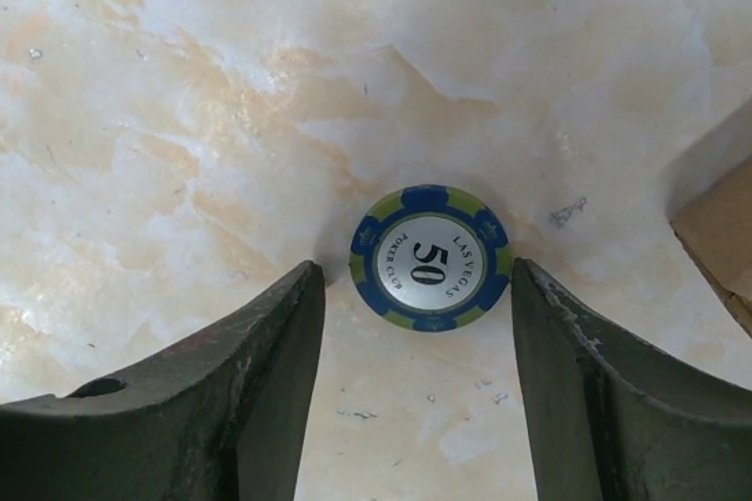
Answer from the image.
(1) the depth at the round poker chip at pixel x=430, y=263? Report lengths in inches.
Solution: 5.8 inches
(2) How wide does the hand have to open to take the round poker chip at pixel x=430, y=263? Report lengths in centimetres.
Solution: 3.9 centimetres
